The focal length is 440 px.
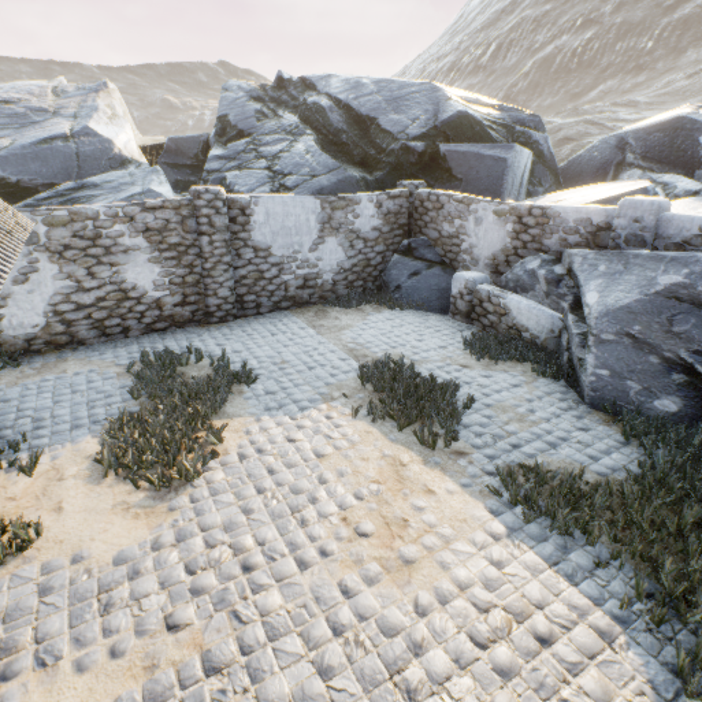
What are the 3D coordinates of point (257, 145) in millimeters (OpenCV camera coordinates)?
(-3507, -7763, 15971)

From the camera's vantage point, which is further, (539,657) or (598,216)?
(598,216)

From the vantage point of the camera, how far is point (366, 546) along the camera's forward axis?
4908 millimetres

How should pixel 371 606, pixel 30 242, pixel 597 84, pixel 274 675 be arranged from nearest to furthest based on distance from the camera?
pixel 274 675 → pixel 371 606 → pixel 30 242 → pixel 597 84

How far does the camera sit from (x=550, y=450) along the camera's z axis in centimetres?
641

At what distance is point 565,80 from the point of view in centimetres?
6517

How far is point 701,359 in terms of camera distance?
660 centimetres

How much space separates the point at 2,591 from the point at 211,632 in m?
2.16

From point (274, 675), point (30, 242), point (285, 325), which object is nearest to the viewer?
point (274, 675)

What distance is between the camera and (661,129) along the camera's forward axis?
15.1 metres

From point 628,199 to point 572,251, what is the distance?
1303 millimetres

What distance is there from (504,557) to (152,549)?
3.74 metres

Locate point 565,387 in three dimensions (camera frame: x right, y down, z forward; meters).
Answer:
(3.93, 0.65, 8.07)

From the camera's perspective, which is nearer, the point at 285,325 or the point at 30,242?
the point at 30,242

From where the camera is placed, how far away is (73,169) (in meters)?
15.6

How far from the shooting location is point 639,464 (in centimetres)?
605

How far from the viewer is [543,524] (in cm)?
519

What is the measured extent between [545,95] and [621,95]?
12.3 m

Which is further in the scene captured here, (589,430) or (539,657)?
(589,430)

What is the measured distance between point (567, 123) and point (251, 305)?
36990mm

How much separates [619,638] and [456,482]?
219 cm

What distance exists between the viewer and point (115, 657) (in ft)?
12.8

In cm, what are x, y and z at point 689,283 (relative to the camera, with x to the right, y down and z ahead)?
(517, -104, 661)
